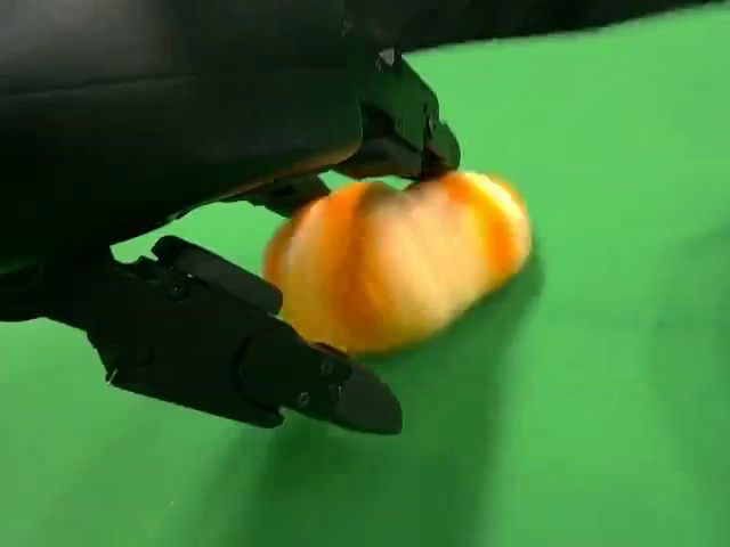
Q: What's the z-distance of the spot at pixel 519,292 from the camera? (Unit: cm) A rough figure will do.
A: 18 cm
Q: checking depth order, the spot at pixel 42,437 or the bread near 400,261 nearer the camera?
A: The bread near 400,261
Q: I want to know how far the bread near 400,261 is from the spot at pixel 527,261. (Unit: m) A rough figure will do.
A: 0.07 m
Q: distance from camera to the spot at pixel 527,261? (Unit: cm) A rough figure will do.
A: 19 cm
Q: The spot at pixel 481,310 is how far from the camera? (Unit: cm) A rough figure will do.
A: 17 cm
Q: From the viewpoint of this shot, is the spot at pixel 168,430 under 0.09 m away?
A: Nope
